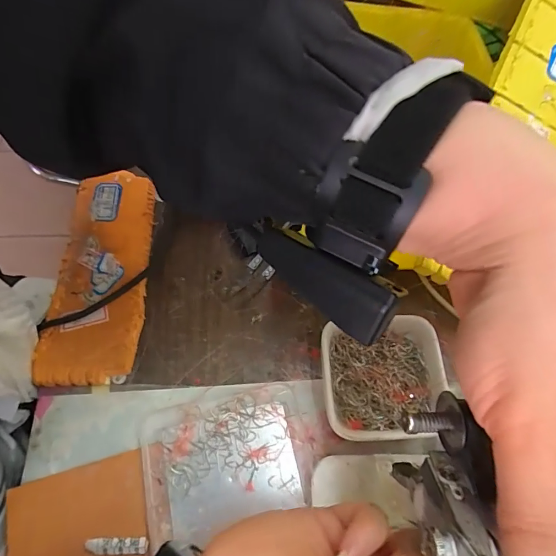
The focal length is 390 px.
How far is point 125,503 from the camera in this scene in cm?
25.1

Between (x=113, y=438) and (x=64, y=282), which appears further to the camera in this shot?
(x=64, y=282)

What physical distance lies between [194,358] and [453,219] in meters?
0.219

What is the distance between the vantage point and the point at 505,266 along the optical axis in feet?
0.407

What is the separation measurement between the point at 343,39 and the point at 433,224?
0.074 metres

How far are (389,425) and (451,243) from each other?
0.166 meters

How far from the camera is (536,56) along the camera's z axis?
0.882ft

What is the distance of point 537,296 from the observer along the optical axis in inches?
4.65

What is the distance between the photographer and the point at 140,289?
12.04 inches

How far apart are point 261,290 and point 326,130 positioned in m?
0.195

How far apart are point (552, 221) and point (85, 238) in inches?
12.45

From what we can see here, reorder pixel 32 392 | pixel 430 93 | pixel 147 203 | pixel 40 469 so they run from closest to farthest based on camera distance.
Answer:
pixel 430 93 < pixel 40 469 < pixel 32 392 < pixel 147 203

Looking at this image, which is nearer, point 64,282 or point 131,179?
point 64,282

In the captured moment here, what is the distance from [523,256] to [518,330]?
2.3 cm

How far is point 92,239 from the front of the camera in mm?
323

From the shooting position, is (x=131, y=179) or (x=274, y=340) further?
(x=131, y=179)

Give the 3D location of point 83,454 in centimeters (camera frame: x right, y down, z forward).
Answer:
(-13.0, 11.9, 26.4)

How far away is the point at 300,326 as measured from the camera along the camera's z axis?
1.019 ft

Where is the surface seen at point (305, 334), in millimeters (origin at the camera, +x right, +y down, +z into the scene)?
(21, 45, 307)

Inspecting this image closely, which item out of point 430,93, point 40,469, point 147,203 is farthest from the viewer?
point 147,203

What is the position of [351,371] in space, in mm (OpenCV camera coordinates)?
(52, 67, 281)

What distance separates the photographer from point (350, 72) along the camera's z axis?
0.435 feet

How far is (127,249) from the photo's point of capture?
318mm
